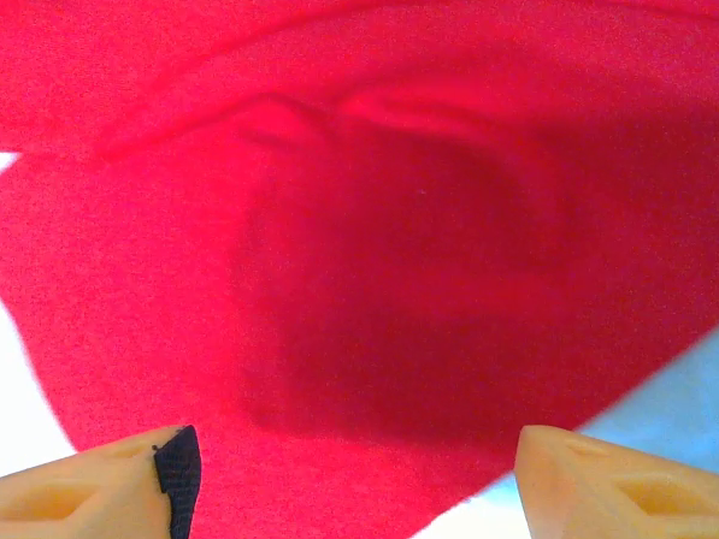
**Question:** Is it the case that the red t-shirt seen at (366, 218) is closer to the camera than pixel (53, 217)?
**Answer:** yes

**Question:** Between pixel (53, 217) and the red t-shirt seen at (366, 218), how far is it? Tell me briefly.
**Answer:** Roughly 107mm in a straight line.

**Question:** Determine the distance from pixel (631, 30) to pixel (212, 440). Tell me briefly.
**Answer:** Straight line: 153mm.

**Question:** Taking 190mm as the threshold, is pixel (510, 270) beyond it from the camera?
**Answer:** no

**Question:** Find the distance between pixel (331, 215) and the camera. Tell me briefly.
**Answer:** It's 129mm away.

**Question:** what's the real distance pixel (420, 522) to pixel (510, 270)
Tell me briefly.
**Answer:** It's about 69mm.

